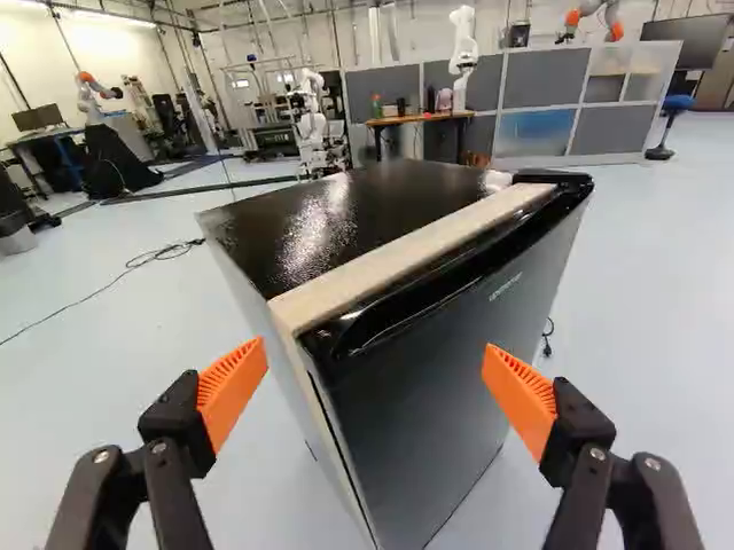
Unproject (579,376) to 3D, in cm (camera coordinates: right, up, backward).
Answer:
(74.6, -32.8, -101.3)

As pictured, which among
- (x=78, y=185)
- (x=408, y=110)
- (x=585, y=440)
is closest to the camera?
(x=585, y=440)

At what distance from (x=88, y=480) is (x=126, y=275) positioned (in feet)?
7.961

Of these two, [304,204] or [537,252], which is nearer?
[537,252]

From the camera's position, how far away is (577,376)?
101.4 centimetres

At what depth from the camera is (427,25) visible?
5499mm

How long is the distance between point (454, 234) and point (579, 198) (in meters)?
0.228

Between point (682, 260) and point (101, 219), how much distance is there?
519.8 centimetres

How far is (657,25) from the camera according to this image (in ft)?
15.666

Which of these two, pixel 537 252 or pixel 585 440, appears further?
pixel 537 252

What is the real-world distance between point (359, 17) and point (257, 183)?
4589 millimetres

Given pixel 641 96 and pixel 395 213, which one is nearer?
pixel 395 213

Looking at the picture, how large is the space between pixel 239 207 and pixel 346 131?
2902 millimetres

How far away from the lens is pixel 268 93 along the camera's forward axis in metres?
5.765

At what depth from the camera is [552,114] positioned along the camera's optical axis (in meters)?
3.005

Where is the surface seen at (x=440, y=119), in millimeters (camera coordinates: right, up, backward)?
(604, 1670, -2678)

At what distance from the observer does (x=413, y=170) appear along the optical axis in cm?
55.2

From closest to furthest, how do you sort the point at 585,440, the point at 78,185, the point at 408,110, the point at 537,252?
the point at 585,440 → the point at 537,252 → the point at 408,110 → the point at 78,185

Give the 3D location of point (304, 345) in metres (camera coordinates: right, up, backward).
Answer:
(-0.053, -0.041, -0.194)

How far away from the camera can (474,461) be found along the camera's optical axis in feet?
1.990

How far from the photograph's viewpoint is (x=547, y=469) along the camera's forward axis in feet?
0.381

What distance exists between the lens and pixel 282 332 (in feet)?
0.754

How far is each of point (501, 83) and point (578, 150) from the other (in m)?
1.220
